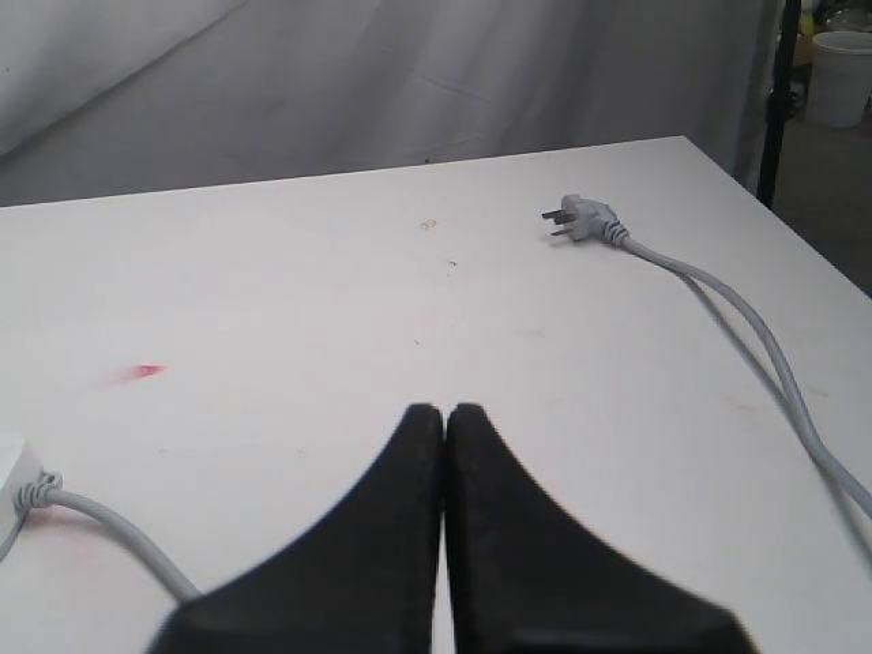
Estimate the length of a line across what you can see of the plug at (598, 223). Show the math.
True size: about 6.0 cm
Edge pixels: (550, 211), (627, 231)
Apparent size = sqrt((627 - 550)^2 + (231 - 211)^2) = 80 px
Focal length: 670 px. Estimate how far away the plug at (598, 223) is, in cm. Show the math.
Depth = focal length * true size / apparent size = 670 * 6.0 / 80 = 50.2 cm
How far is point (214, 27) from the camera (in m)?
0.84
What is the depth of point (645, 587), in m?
0.06
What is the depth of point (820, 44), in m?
2.42
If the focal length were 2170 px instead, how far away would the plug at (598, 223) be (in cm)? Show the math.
Depth = focal length * true size / apparent size = 2170 * 6.0 / 80 = 162.8 cm
